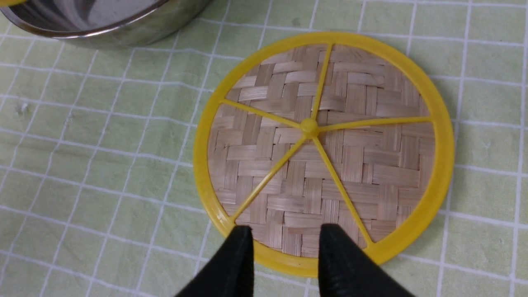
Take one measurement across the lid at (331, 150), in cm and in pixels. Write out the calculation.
Real span ≈ 22.0 cm
Edge pixels: (195, 177), (452, 127)
Apparent span = √((452 − 195)² + (177 − 127)²) = 262 px
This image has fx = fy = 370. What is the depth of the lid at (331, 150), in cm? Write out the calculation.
Depth = focal length × real span / apparent span = 370 × 22.0 / 262 = 31.1 cm
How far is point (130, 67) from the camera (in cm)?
41.4
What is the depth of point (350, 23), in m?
0.37
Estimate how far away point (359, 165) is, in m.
0.29
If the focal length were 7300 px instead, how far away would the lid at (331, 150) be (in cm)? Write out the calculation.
Depth = focal length × real span / apparent span = 7300 × 22.0 / 262 = 613.0 cm
